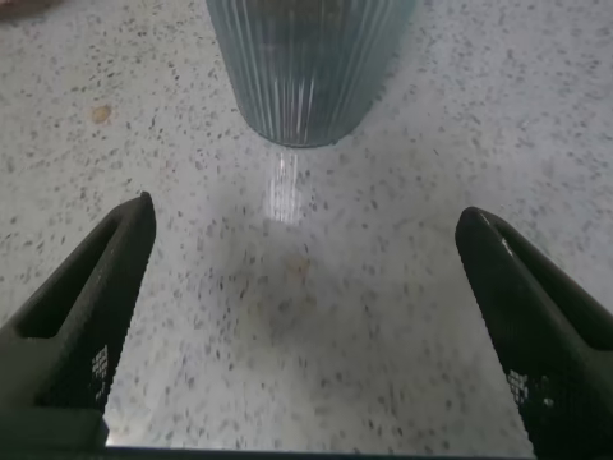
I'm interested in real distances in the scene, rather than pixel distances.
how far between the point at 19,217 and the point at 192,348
around 11.0 cm
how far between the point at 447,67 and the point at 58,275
around 22.2 cm
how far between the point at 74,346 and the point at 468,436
around 16.8 cm
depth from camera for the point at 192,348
around 18.2 cm
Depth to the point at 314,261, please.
around 19.8 cm
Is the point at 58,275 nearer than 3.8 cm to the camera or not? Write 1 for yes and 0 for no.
0
